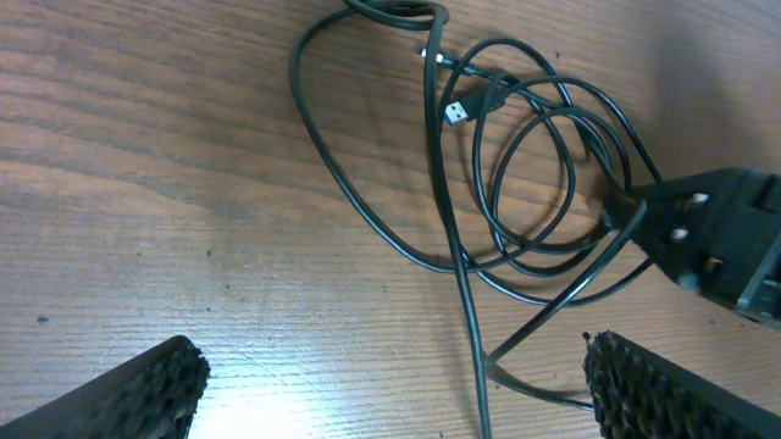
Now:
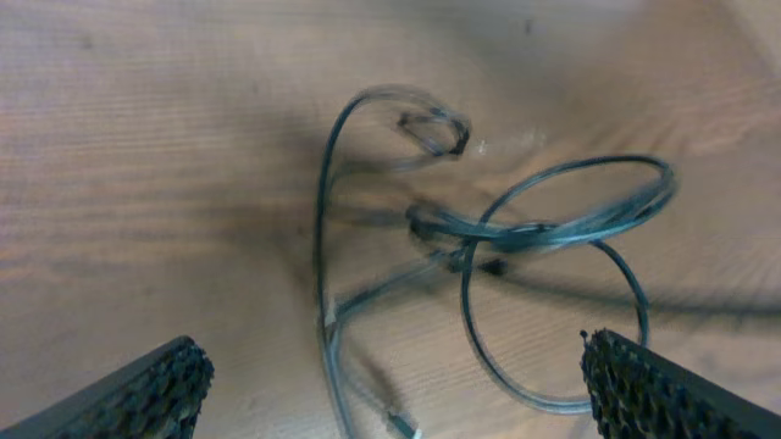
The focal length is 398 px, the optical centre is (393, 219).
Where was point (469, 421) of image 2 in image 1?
out of view
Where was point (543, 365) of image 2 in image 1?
hidden
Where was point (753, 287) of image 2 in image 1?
out of view
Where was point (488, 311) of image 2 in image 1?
[681, 352]
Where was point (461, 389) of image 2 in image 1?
hidden
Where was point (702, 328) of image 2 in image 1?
out of view
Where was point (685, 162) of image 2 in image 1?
out of view
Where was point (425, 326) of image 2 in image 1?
hidden
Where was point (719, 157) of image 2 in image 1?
out of view
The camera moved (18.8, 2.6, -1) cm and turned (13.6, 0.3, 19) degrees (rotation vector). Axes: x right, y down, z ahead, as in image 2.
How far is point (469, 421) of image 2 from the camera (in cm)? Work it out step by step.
Same point in image 1: out of view, so can't triangulate
Estimated depth ≈ 26.4 cm
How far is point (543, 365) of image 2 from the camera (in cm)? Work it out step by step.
Same point in image 1: hidden, so can't triangulate
Estimated depth ≈ 29.3 cm
